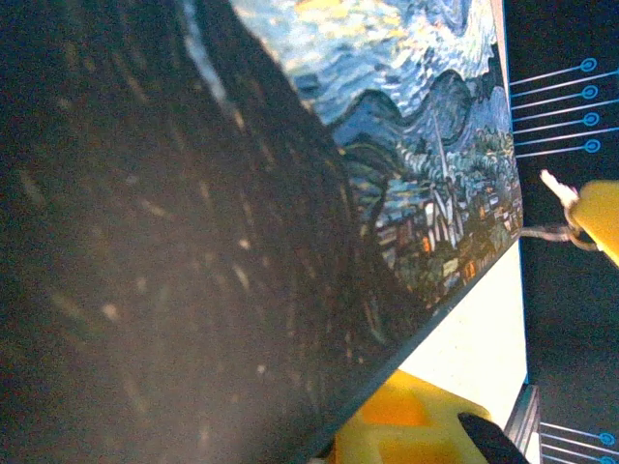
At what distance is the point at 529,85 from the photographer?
557 millimetres

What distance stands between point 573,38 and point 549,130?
0.126 metres

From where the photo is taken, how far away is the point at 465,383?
1.072 feet

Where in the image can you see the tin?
[426, 145]

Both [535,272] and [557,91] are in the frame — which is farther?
[535,272]

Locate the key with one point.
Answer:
[556,184]

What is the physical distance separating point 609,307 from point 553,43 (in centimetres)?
38.6

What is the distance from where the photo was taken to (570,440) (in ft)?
1.884

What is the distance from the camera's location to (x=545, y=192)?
562 mm

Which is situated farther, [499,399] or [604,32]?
[604,32]

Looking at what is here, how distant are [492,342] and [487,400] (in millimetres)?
59

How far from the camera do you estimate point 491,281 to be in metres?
0.410

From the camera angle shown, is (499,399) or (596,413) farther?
(596,413)

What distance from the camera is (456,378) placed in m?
0.312

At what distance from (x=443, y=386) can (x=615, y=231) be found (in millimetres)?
188

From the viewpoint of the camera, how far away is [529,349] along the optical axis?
1.955ft

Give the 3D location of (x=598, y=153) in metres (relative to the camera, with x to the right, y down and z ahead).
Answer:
(0.401, -0.109, 0.517)

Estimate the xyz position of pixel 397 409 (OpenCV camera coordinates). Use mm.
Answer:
(15, 31, 65)

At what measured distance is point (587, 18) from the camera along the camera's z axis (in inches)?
19.99
